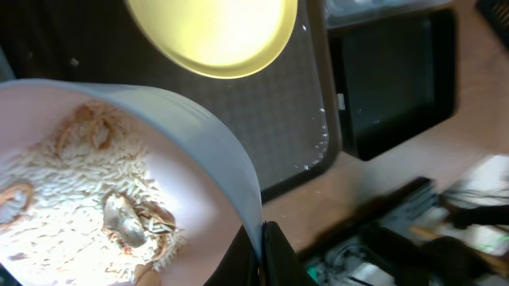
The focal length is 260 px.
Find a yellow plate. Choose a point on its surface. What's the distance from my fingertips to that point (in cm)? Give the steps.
Where the fingertips would meet: pixel (253, 234), depth: about 9.5 cm
Yellow plate: pixel (223, 36), depth: about 28.0 cm
Ahead = object depth - fingertip depth = 28.0 - 9.5 = 18.5 cm
Right of the fingertips: about -3.4 cm
Down from the fingertips: about -15.0 cm
Total distance = sqrt(ahead^2 + right^2 + down^2) = sqrt(18.5^2 + (-3.4)^2 + (-15.0)^2) = 24.1 cm
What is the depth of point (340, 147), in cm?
37.6
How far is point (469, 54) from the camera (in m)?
0.536
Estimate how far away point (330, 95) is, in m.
0.357
